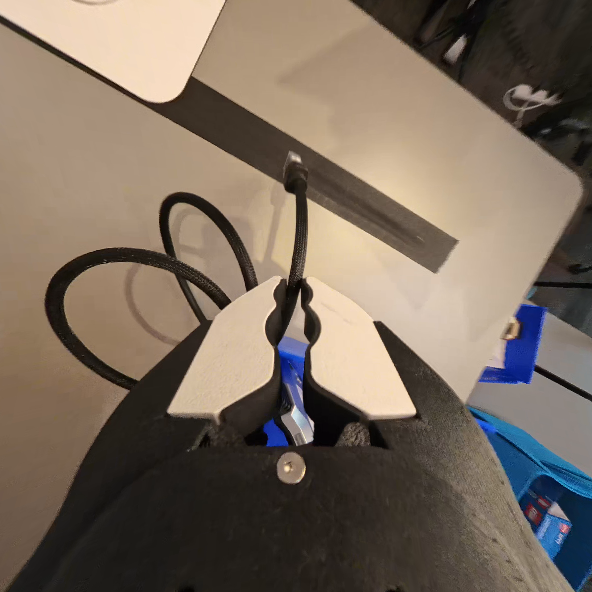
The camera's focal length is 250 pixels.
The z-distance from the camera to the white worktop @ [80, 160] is 23.7 cm.
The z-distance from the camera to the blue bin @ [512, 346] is 70.8 cm.
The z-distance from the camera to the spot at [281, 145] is 25.9 cm.
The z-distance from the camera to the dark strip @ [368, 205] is 27.9 cm.
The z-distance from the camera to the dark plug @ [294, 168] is 18.4 cm.
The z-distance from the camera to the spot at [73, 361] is 25.7 cm.
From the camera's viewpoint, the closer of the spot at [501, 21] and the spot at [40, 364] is the spot at [40, 364].
